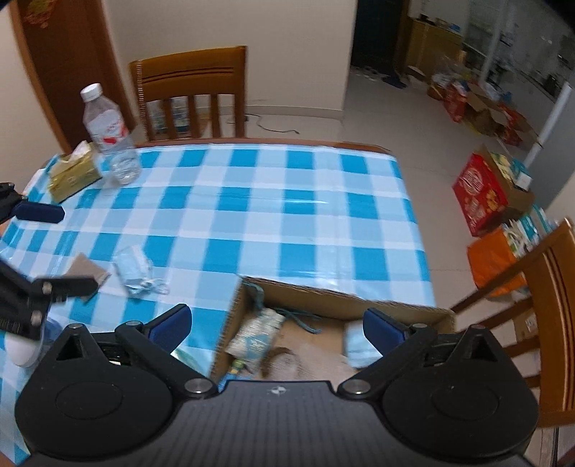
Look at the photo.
Depth estimate for the spot at (308,166), please. Roughly is fine. Reply in plain English. The estimated depth of the spot at (308,166) from the camera is 48 centimetres.
The spot at (158,333) — depth? Roughly is fine. Reply in plain English. As far as I can tell, the spot at (158,333) is 10 centimetres from the camera.
What's the z-distance of the spot at (310,72) from the camera? Roughly is fine. Reply in plain English. The z-distance from the camera to the spot at (310,72) is 161 centimetres.
Need to know if the spot at (475,337) is further from the camera than the spot at (291,23). Return a boolean. False
The spot at (436,126) and the spot at (383,255): which one is nearer to the camera? Reply in plain English. Between the spot at (383,255) and the spot at (436,126), the nearer to the camera turns out to be the spot at (383,255).
how far is the spot at (383,255) from the spot at (291,23) in real life
Roughly is fine. Reply in plain English. The spot at (291,23) and the spot at (383,255) sit about 172 centimetres from each other.
How far are the spot at (475,337) and the spot at (158,333) from each other? Roughly is fine. Reply in plain English. The 3D distance between the spot at (475,337) and the spot at (158,333) comes to 12 centimetres.
